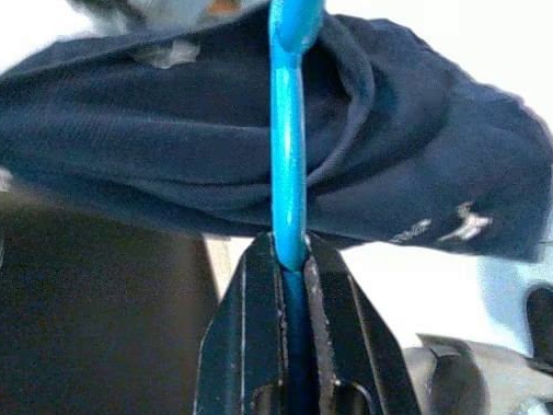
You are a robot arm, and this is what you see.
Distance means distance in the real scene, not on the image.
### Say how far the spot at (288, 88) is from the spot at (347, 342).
approximately 5.7 centimeters

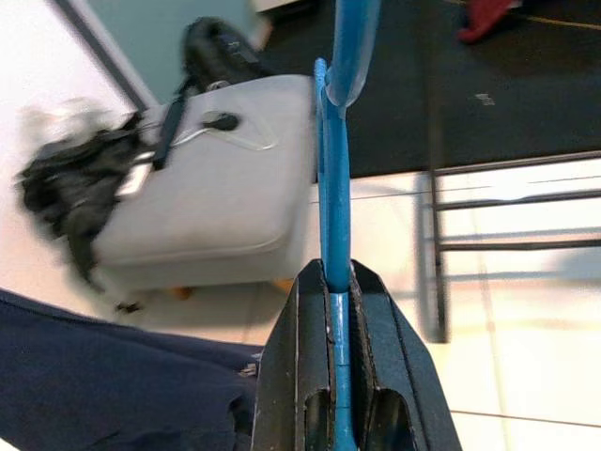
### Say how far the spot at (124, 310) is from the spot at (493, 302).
approximately 84.1 centimeters

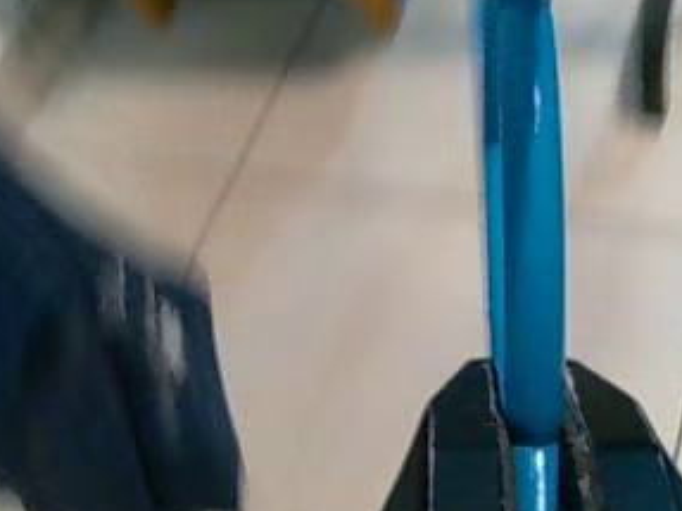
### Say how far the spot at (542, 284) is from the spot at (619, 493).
approximately 2.2 centimeters

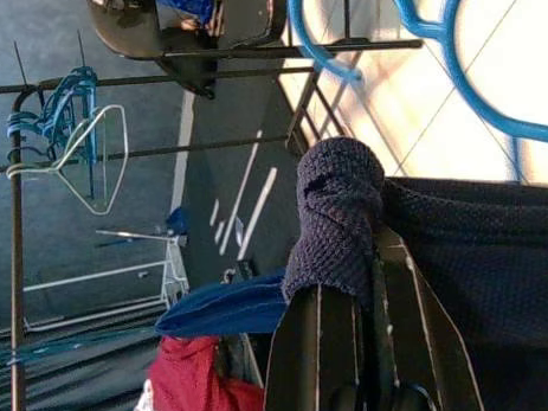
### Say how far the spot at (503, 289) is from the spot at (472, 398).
approximately 4.2 centimeters

